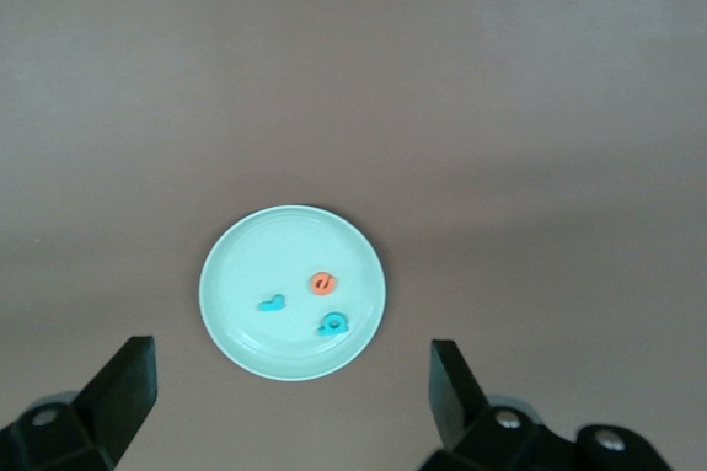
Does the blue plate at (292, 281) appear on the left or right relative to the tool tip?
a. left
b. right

a

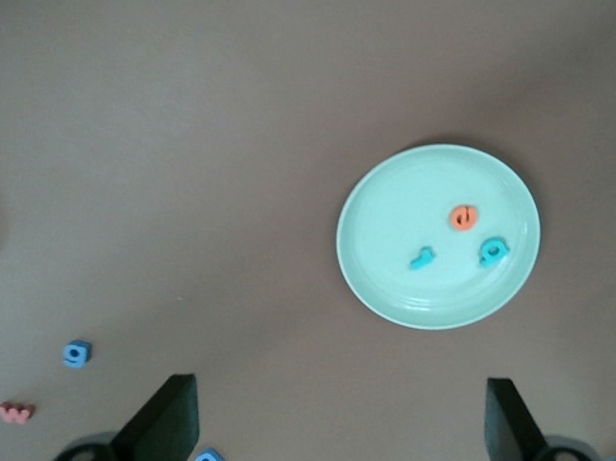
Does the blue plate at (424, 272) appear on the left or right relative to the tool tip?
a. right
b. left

a

